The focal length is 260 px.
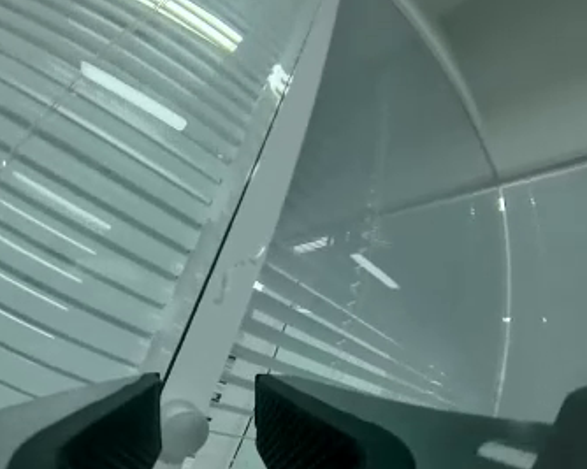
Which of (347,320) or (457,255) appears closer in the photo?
(347,320)

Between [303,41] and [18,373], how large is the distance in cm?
42.3

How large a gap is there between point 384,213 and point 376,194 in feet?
0.086

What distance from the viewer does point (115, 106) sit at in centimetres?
14.5

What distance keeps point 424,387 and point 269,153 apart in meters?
0.408

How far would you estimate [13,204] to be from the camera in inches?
3.64

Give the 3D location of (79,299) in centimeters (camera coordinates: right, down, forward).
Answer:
(-11.5, 3.6, 11.2)

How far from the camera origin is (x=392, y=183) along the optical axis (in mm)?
395

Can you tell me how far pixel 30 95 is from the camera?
10.4 centimetres

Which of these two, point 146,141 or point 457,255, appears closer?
point 146,141

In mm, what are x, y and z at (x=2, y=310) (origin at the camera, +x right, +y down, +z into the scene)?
(-146, 40, 80)

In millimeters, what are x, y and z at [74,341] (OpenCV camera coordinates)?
(-116, 60, 105)

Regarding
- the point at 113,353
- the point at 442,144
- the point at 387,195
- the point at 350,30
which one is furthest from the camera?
the point at 442,144

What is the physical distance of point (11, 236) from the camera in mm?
90

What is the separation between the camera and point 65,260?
0.110 meters

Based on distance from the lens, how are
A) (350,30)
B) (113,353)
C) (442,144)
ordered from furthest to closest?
(442,144), (350,30), (113,353)

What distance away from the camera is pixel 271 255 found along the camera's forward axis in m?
0.219

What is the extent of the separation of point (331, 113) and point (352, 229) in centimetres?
14.6

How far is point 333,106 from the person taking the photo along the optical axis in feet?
1.098

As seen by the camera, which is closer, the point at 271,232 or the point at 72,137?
the point at 72,137

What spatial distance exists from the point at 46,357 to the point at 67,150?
0.412ft

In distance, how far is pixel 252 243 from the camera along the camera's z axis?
18.0cm

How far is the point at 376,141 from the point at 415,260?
7.10 inches
